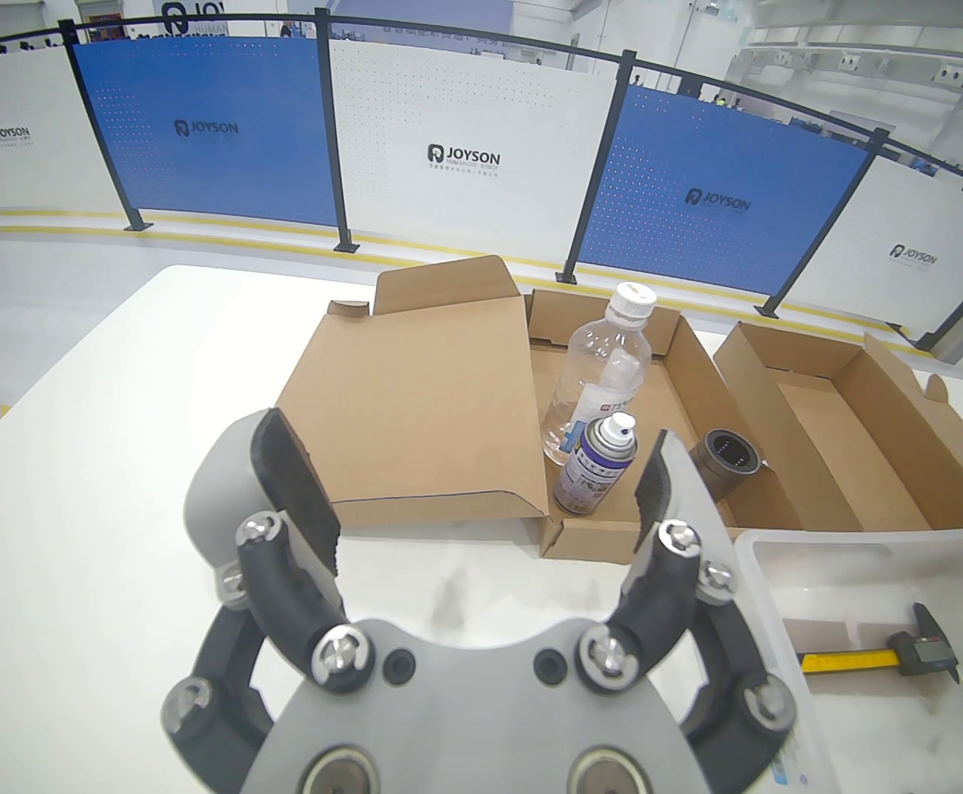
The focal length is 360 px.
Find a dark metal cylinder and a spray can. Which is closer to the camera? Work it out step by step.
Dark metal cylinder: pixel (724, 459), depth ~ 32.3 cm
Spray can: pixel (606, 447), depth ~ 26.5 cm
Comparison: 26.5 < 32.3
Closer to the camera: spray can
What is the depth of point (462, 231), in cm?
223.7
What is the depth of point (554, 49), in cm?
165.1
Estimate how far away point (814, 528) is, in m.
0.330
